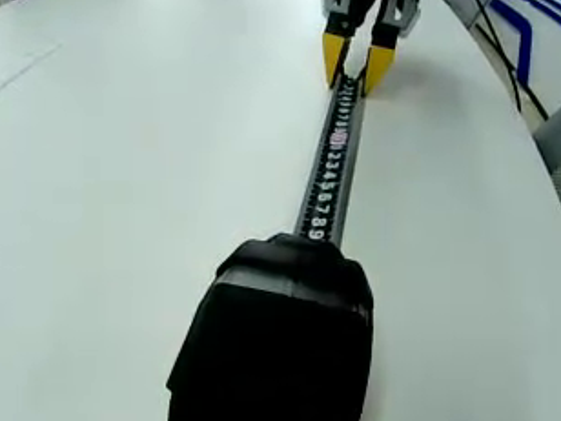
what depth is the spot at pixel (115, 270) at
approx. 7.2 inches
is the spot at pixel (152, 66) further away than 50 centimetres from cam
no
